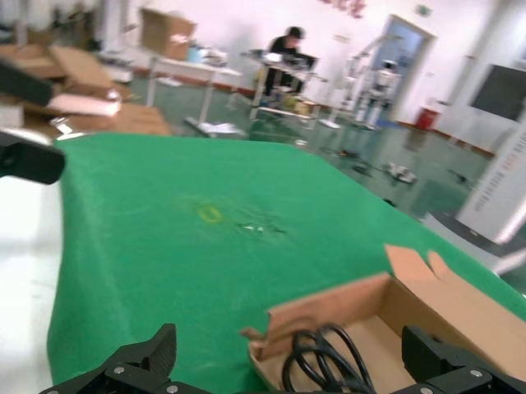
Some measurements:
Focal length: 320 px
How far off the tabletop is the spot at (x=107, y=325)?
approximately 1 inch
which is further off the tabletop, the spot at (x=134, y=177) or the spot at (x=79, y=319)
the spot at (x=79, y=319)
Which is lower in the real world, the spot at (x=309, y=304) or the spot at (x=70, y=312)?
the spot at (x=70, y=312)
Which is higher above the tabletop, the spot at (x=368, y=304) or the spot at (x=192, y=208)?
the spot at (x=368, y=304)
